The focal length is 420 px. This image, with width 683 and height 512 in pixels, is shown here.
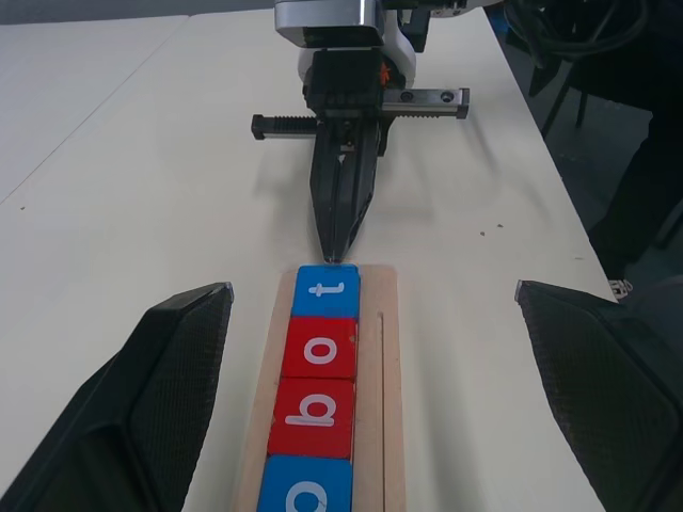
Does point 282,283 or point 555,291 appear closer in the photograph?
point 555,291

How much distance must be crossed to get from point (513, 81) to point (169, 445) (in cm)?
40.2

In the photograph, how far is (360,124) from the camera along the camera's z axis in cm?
22.2

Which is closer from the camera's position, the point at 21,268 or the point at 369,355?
the point at 369,355

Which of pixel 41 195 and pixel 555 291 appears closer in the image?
pixel 555 291

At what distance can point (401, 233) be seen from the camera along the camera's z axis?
248mm

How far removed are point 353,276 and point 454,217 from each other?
0.084 meters

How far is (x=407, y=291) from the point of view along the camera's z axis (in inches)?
8.57

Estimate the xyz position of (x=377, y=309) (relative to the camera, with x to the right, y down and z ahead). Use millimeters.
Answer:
(18, 24, 206)

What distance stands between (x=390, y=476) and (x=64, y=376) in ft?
0.527

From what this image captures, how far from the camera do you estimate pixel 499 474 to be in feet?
0.505

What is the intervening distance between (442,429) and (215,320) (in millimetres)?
115

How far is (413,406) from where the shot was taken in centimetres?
17.5

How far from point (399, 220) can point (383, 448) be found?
0.137m

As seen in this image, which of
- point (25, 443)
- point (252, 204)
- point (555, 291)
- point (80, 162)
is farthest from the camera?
point (80, 162)

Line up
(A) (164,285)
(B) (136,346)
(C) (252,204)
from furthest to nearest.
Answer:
(C) (252,204), (A) (164,285), (B) (136,346)

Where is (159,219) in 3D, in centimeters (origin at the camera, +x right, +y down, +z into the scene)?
(-12.1, -2.8, 27.8)

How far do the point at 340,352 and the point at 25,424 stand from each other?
0.146m

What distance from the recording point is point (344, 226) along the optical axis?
221 mm

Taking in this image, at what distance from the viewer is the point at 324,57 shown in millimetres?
207

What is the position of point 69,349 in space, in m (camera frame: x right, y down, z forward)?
(-0.138, 0.045, 0.211)

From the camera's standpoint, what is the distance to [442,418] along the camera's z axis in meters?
0.170

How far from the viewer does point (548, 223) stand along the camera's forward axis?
0.803 feet
